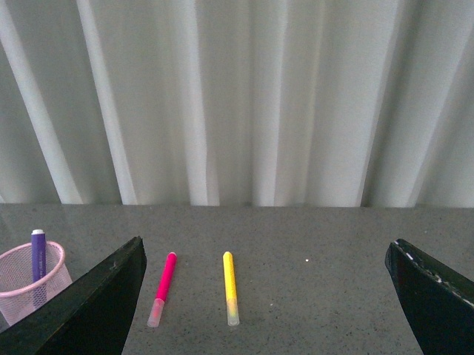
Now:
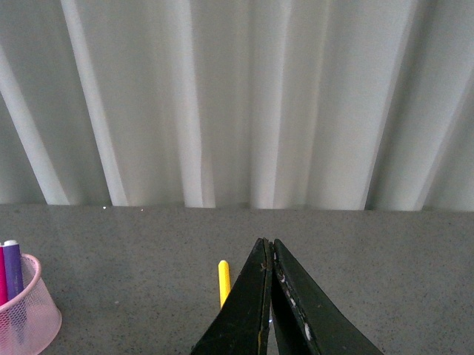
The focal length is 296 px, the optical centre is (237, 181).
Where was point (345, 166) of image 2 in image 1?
[341, 166]
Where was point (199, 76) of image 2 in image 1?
[205, 83]
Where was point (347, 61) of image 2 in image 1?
[340, 67]
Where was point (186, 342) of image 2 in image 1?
[194, 322]
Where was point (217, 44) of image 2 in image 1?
[221, 54]
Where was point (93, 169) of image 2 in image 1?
[105, 170]
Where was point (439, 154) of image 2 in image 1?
[428, 153]
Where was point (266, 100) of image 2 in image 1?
[267, 104]
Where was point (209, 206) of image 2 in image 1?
[214, 204]
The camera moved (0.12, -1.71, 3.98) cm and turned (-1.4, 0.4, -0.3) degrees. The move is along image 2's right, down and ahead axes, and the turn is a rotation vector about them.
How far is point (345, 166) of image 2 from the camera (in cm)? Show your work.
Match in image 1: (341, 166)
Lens distortion: small
With the camera's turn undone = (341, 166) rotated by (1.4, -0.4, 0.3) degrees = (339, 159)
Shift in y = 159 - 166 = -7 px, too small to triangulate
Depth by eye ≈ 57.7 cm
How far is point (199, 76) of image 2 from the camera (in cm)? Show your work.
Match in image 1: (205, 83)
Lens distortion: small
With the camera's turn undone = (205, 83) rotated by (1.4, -0.4, 0.3) degrees = (203, 75)
Shift in x = 203 - 199 = 4 px, too small to triangulate
Depth by eye ≈ 48.2 cm
